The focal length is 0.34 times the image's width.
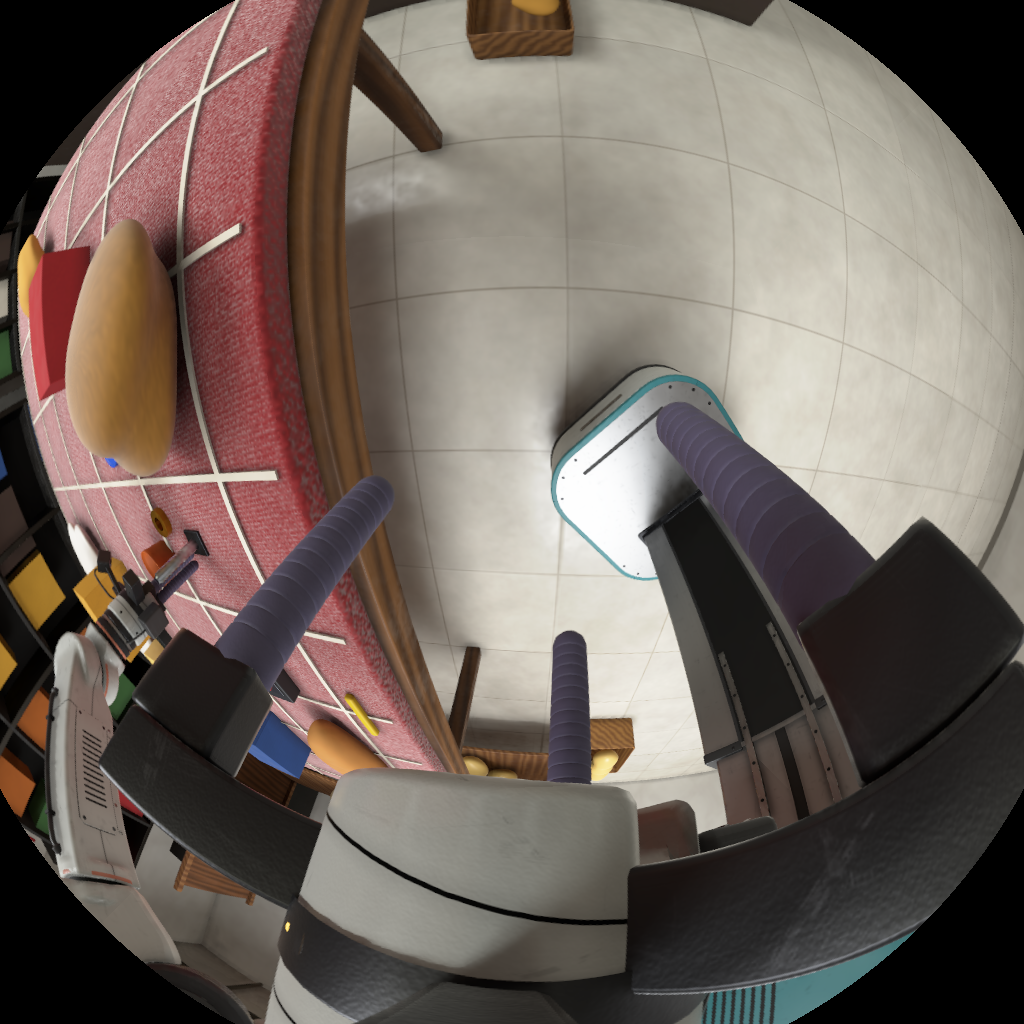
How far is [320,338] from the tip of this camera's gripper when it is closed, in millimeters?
308

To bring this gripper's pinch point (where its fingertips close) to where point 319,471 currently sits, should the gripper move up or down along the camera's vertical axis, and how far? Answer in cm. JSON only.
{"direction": "up", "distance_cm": 5.1}

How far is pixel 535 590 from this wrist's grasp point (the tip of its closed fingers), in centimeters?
128.1

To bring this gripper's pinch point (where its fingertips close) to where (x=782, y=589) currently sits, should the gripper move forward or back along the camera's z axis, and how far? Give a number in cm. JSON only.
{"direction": "back", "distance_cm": 10.0}

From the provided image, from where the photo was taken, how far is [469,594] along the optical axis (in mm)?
1430

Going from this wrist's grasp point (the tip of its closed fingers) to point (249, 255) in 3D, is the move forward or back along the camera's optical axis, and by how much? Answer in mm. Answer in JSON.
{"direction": "forward", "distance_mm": 47}

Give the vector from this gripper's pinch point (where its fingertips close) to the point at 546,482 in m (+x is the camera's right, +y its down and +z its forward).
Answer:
(0.101, -0.103, 0.995)

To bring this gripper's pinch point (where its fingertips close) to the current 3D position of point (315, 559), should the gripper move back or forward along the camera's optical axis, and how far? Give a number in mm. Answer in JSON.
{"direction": "back", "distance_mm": 55}

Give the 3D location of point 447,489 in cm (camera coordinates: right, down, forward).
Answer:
(-22.1, -7.7, 118.5)

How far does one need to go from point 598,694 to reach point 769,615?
61.48 inches

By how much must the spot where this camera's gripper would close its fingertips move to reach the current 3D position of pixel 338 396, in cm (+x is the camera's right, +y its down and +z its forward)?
(-19.9, -13.2, 19.5)

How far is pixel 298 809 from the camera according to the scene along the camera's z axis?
2038 mm

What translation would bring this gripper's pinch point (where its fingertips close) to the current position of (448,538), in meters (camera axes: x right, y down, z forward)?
(-0.248, 0.092, 1.151)

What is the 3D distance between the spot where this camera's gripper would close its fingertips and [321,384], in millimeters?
293

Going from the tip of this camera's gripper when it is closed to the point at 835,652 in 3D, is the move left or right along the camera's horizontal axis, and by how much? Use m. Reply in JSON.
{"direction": "right", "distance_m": 0.026}

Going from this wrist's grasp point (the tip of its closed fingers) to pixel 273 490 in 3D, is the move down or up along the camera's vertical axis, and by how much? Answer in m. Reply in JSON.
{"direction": "up", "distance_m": 0.029}

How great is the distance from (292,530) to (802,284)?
1.422 meters

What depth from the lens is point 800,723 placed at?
0.301 m

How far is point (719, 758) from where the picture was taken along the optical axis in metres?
0.358

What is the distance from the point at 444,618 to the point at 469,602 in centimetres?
17.6
